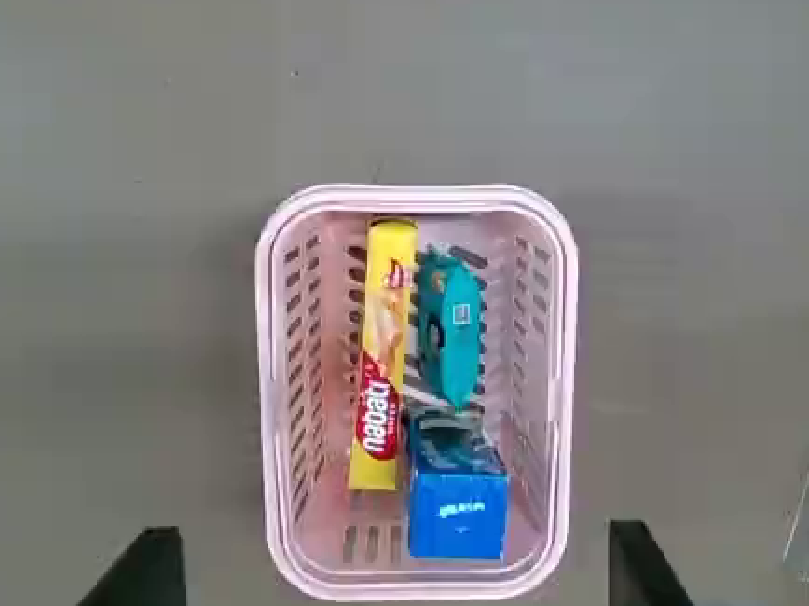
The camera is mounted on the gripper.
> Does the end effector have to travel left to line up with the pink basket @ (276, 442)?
yes
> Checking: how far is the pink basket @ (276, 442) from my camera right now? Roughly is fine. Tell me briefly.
Looks like 0.46 m.
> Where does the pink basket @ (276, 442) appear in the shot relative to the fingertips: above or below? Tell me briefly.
The pink basket @ (276, 442) appears above the fingertips in the shot.
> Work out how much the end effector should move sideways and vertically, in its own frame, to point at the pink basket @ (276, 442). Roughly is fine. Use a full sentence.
The gripper should go 0.10 m to the left and 0.09 m down.
